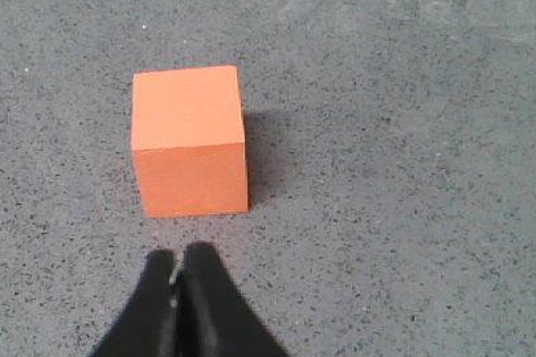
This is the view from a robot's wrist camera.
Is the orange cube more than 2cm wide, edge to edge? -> Yep
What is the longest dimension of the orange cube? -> 8.3cm
